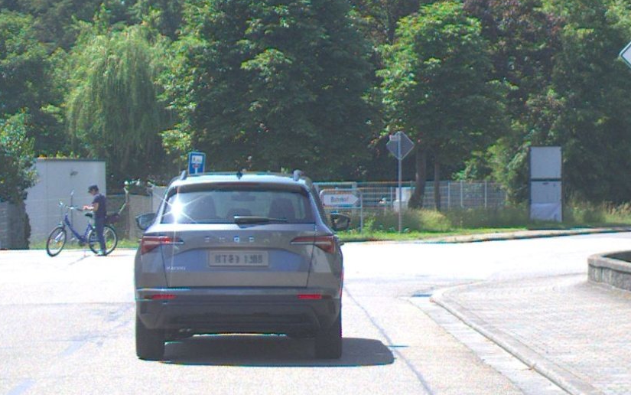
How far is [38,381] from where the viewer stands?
20.0 metres

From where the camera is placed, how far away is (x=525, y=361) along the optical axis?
22.7 meters

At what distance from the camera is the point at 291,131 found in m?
76.0

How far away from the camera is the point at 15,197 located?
240 feet

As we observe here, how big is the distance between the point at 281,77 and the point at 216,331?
175ft

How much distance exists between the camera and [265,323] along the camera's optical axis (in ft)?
70.7

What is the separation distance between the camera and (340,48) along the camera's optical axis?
77905mm

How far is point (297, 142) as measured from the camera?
247 feet

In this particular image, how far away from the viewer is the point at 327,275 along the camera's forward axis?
70.3 feet

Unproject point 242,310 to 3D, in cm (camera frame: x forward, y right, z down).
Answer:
(2135, -60, 91)

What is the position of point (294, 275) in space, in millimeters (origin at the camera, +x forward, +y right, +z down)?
(21398, -177, 635)

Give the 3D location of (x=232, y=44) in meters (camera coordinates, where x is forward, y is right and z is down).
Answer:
(75.93, -2.39, -4.41)

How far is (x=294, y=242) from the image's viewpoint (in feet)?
70.2

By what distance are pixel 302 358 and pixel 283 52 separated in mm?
53082
